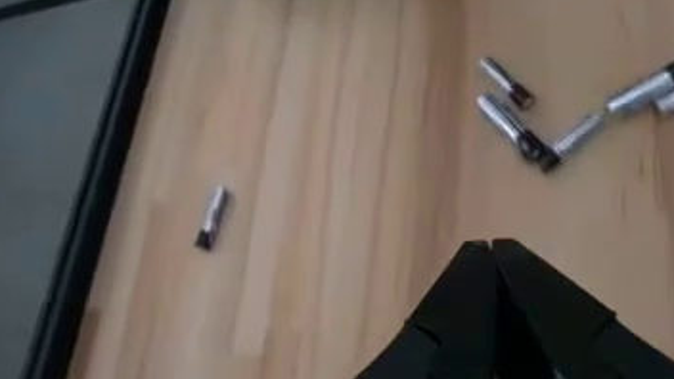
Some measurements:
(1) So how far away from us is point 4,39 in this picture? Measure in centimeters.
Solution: Somewhere near 234.6 centimeters.
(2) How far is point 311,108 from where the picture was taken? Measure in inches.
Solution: The camera is 17.0 inches from point 311,108.
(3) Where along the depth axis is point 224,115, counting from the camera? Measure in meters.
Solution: The depth is 0.470 meters.
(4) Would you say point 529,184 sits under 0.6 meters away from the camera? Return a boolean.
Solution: true
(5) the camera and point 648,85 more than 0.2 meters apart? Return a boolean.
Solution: true
